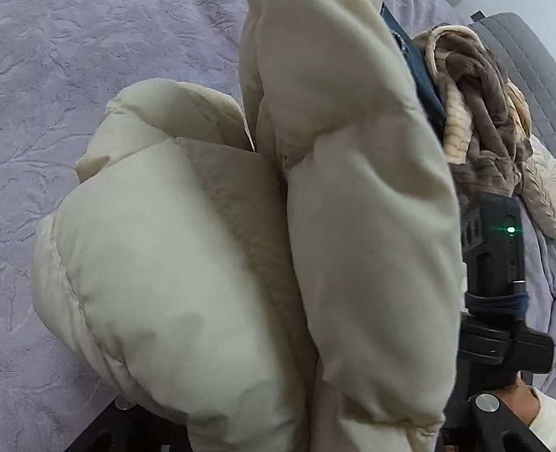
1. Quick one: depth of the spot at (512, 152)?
451 millimeters
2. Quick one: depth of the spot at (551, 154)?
836 millimeters
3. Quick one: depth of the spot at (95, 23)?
203 millimeters
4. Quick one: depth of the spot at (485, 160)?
419 millimeters
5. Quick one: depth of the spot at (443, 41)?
453 millimeters
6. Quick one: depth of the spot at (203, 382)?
52 millimeters
